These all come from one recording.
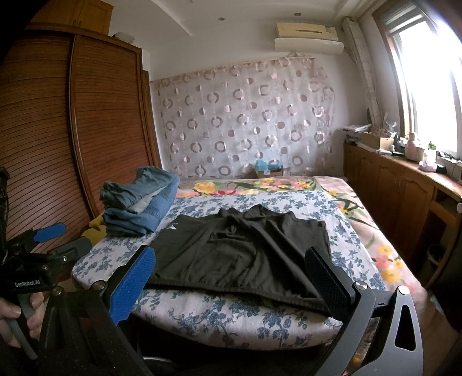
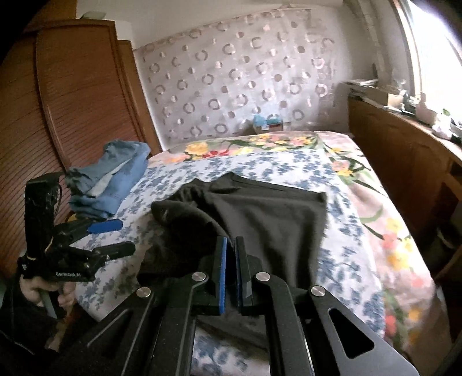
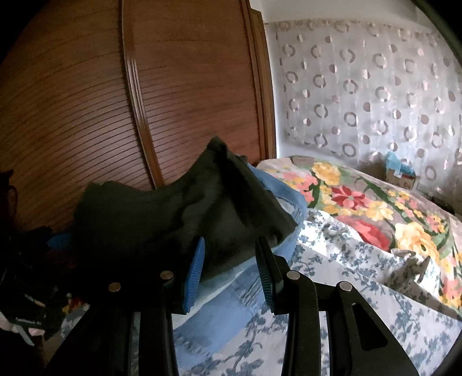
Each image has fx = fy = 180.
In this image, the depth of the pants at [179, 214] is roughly 0.190m.
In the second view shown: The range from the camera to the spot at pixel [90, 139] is 0.769m.
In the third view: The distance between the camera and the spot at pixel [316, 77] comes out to 1.263m.
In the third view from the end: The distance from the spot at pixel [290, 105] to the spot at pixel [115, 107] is 1.755m.
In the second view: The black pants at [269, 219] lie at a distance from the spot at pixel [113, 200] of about 0.344m.
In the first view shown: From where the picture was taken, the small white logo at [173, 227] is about 0.407m away.
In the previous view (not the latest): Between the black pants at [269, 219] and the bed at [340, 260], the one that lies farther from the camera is the black pants.
